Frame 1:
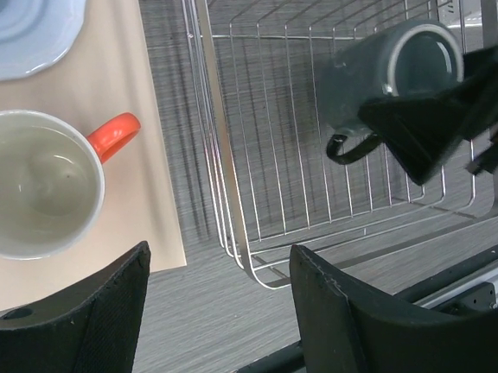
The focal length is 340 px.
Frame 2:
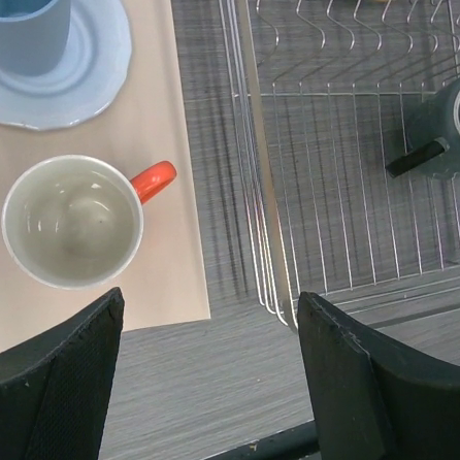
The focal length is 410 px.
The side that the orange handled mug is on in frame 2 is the left.
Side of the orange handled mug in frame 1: left.
